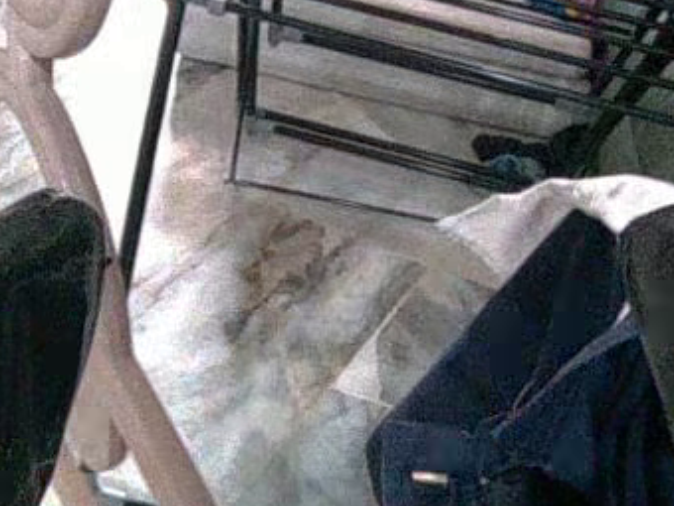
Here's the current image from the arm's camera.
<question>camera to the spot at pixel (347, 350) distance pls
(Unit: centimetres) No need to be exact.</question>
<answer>The camera is 108 centimetres from the spot at pixel (347, 350).</answer>
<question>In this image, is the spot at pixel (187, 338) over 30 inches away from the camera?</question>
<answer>yes</answer>
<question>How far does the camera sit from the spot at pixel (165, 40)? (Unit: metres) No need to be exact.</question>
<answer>Roughly 0.69 metres from the viewpoint.</answer>
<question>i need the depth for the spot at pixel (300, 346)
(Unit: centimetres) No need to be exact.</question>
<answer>Maybe 107 centimetres.</answer>
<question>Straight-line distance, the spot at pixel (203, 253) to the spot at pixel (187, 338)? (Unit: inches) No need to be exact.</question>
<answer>About 6 inches.</answer>
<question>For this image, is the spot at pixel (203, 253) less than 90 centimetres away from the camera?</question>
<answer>no</answer>
